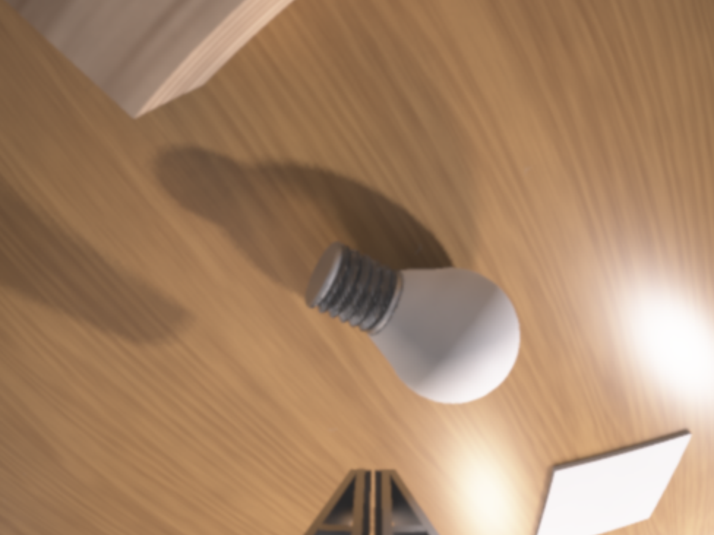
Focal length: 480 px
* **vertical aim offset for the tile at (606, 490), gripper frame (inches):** 2.0 down
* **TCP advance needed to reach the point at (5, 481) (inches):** 1.3
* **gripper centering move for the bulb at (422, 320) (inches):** 0.4 to the right, 1.9 up
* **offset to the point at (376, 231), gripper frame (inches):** 0.0 to the right, 2.6 up, 0.5 forward
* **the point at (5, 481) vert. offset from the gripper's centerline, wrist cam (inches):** 1.4 down
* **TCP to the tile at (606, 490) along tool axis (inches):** 2.7
